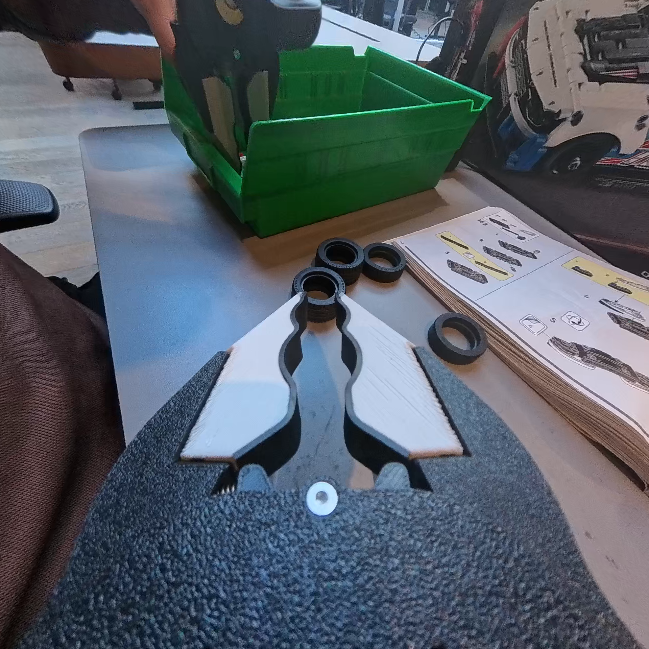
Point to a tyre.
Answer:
(318, 293)

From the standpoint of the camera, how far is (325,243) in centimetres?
24.5

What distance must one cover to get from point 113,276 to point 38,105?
281.4 cm

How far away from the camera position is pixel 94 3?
228 mm

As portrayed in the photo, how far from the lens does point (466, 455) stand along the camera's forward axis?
64 mm

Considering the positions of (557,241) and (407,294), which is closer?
(407,294)

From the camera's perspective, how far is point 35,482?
0.14 m

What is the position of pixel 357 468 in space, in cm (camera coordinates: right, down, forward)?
(2.0, 8.5, 16.1)

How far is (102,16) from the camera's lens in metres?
0.24

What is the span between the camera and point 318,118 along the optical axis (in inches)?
7.98

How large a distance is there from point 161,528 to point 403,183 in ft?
1.20

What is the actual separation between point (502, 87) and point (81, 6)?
46.1 cm

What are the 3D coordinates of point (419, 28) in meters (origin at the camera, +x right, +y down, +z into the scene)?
(1.123, -3.501, 3.225)

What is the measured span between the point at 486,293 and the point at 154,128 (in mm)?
479

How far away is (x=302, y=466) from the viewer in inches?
6.24

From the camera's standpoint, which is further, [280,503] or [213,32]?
[213,32]

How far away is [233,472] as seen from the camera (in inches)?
2.44

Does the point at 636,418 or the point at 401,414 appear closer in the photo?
the point at 401,414
